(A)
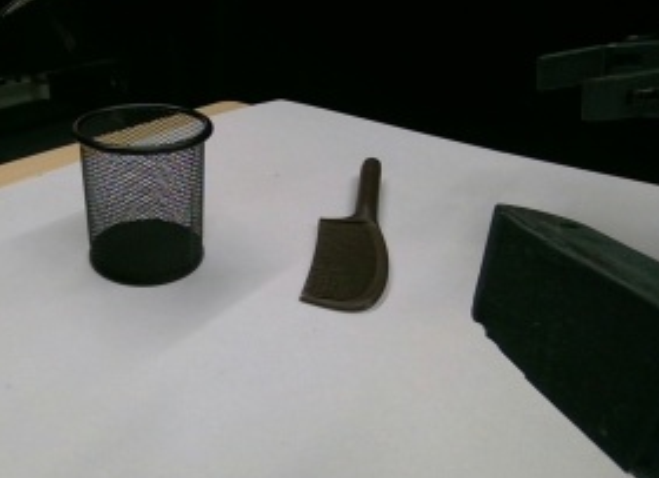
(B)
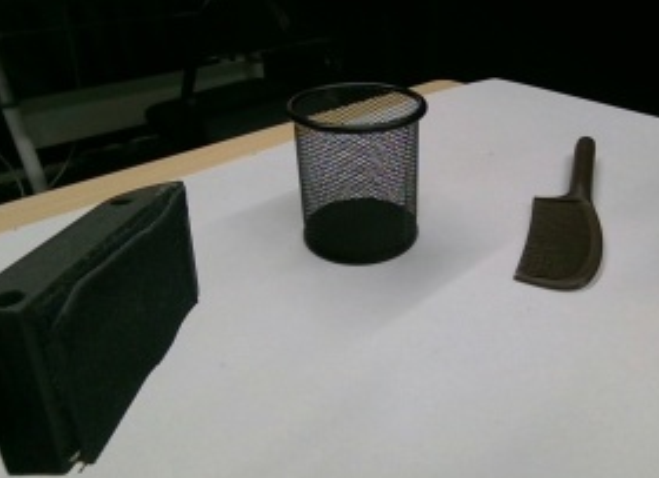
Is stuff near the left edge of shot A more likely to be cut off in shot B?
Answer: no
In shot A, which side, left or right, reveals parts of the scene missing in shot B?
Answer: right
